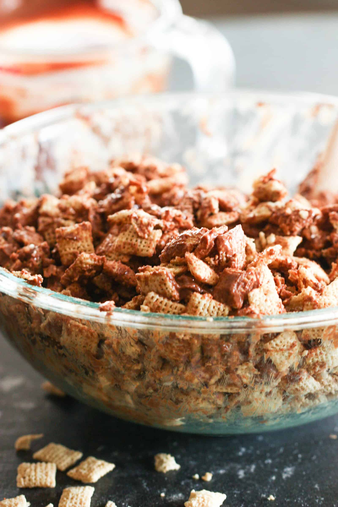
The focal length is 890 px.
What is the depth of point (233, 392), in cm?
35.9
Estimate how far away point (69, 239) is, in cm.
39.7
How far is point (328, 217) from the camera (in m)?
0.41
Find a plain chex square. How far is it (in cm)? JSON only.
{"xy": [90, 470], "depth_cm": 38.7}
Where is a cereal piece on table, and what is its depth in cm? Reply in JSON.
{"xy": [58, 455], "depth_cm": 39.7}
